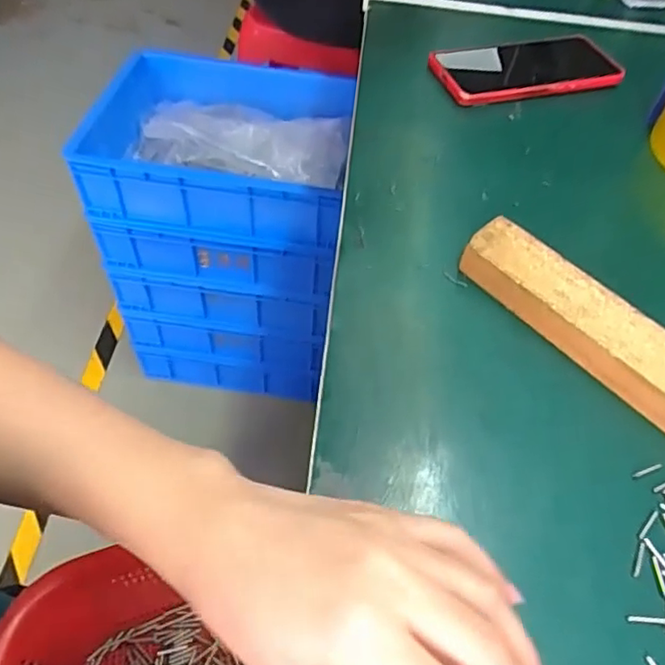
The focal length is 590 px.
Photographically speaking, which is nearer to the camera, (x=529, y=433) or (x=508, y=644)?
(x=508, y=644)

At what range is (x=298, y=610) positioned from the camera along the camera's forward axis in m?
0.19

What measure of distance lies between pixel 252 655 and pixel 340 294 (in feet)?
0.72

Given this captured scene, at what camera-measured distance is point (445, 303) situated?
368 mm

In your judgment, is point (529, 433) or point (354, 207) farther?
point (354, 207)

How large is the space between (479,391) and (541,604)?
4.33 inches

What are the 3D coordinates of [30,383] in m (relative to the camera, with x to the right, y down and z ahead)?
(-0.140, 0.024, 0.274)

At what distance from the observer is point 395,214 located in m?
0.41

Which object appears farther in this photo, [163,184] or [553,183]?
[163,184]

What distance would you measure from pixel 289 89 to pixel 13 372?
73.7 centimetres

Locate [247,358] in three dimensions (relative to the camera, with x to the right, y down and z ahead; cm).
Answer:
(-15.8, 4.9, 109.9)

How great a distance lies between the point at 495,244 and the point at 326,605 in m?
0.25

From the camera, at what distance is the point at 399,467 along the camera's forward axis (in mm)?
297

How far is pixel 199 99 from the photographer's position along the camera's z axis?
37.18 inches

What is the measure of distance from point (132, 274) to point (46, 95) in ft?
4.59

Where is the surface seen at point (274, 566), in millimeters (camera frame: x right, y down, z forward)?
(-20, 80, 201)

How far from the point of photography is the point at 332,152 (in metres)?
0.90

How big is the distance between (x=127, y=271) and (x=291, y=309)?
0.27 metres

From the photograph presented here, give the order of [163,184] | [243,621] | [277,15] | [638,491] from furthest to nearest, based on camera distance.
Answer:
[277,15]
[163,184]
[638,491]
[243,621]

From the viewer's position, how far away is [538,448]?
31.2 cm

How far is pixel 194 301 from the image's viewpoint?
97.2 centimetres

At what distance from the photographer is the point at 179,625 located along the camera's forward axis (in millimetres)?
364

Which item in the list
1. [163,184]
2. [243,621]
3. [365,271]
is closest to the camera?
[243,621]
